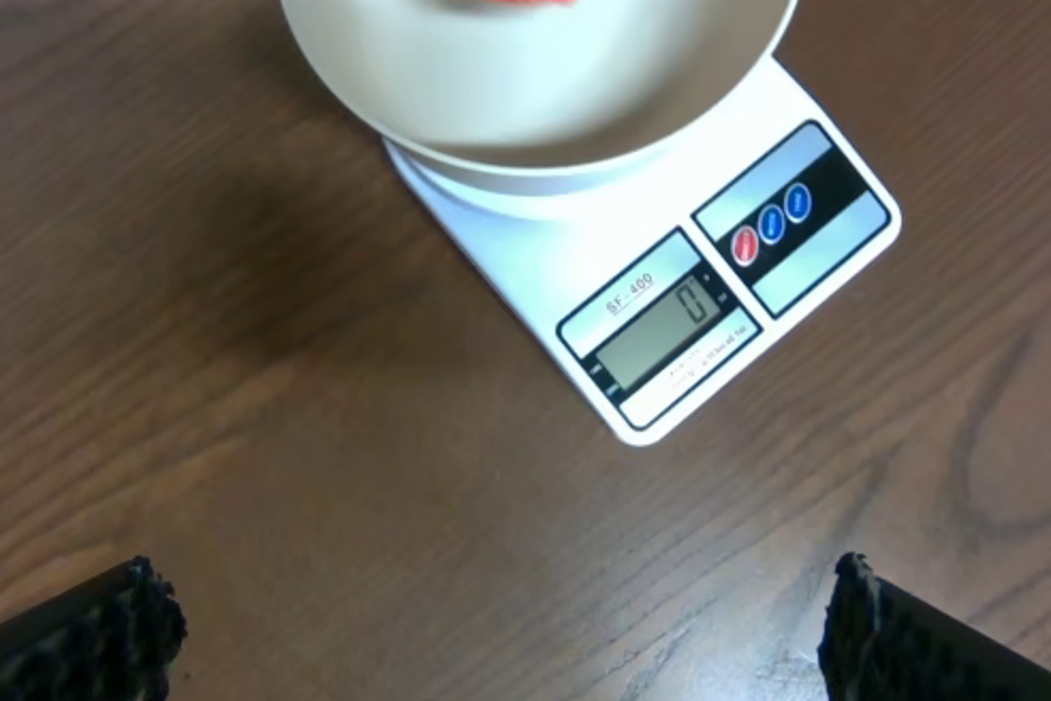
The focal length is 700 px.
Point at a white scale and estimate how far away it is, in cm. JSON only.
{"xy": [659, 270], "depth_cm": 28.7}
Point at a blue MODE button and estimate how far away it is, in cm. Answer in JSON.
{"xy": [795, 195], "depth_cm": 28.9}
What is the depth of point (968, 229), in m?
0.301
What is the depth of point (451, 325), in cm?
30.6
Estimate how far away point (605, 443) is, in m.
0.296
